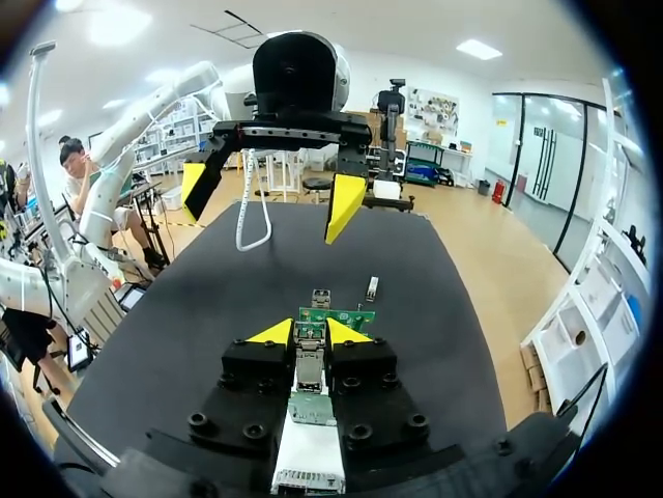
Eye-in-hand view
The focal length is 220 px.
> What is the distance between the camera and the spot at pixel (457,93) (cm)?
277.7 centimetres
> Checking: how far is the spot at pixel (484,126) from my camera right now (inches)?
116.0 inches
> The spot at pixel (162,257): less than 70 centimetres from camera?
no
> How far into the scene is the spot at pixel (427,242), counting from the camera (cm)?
52.9 centimetres
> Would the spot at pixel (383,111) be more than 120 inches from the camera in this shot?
no
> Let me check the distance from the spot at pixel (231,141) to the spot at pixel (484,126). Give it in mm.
4897 millimetres
